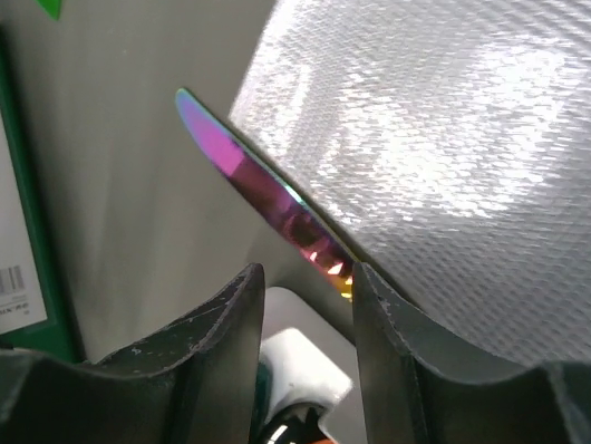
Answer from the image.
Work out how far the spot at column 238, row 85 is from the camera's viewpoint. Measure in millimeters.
The depth is 174 millimetres.
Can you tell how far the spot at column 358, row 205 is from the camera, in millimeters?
Estimated at 151 millimetres.
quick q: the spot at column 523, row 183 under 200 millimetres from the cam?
Yes.
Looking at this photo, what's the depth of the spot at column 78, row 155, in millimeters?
266 millimetres, roughly.
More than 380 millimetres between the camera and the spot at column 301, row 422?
No.
